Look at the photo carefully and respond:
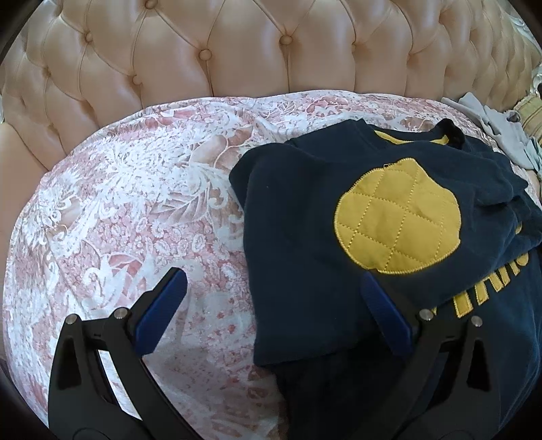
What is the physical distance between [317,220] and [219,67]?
313 mm

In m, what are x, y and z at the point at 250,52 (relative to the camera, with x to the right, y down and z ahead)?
(-0.036, -0.268, 0.266)

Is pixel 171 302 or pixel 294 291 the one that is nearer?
pixel 171 302

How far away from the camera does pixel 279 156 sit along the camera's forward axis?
16.7 centimetres

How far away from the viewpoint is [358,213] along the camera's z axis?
13.9cm

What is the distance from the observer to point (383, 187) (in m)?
0.14

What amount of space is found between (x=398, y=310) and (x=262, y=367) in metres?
0.08

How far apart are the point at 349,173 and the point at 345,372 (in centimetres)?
14.4

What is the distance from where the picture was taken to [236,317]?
0.12 metres

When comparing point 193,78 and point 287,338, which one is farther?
point 193,78

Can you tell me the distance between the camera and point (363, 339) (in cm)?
9.5

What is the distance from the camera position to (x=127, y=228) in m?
0.15

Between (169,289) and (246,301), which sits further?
(246,301)

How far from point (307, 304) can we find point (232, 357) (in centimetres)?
5.4

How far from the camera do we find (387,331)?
2.83 inches

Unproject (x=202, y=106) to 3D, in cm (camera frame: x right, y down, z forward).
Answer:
(-10.7, -16.8, 27.7)

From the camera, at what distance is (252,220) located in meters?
0.14
